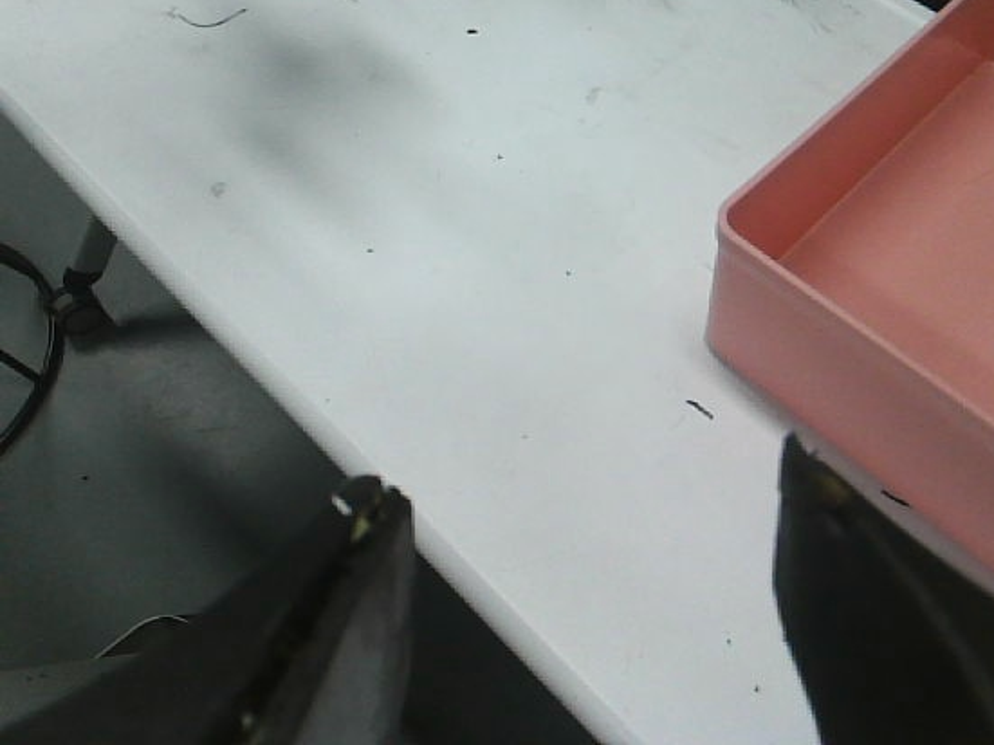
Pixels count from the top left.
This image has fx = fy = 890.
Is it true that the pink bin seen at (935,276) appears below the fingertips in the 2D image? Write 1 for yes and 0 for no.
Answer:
0
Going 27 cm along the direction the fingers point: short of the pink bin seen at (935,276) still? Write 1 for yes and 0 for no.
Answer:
1
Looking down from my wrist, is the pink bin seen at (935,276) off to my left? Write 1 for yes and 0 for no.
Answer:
0
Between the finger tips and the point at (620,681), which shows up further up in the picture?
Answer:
the finger tips
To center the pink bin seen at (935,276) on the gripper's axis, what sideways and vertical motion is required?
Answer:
right: 19.0 cm; down: 9.1 cm
